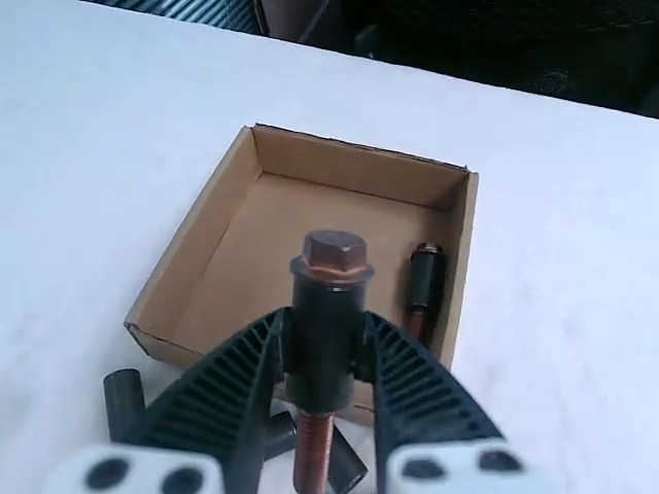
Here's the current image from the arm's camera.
### Please report the distance between the lens and the box seen at (238, 257). I need it in mm. Leave out the unit.
299

### the point at (440, 451) further than 44 mm from cam
yep

### From the box seen at (238, 257), how far is the point at (305, 393), in mm? Leave out the unit.
181

### What depth does the camera see the point at (188, 93) at, in mm? Leave out the unit.
413

### please estimate depth for the point at (489, 75)
I need it in mm. Leave out the unit.
699

### How far is the point at (440, 451) from the point at (68, 318), in mm? Leave out the unit.
274

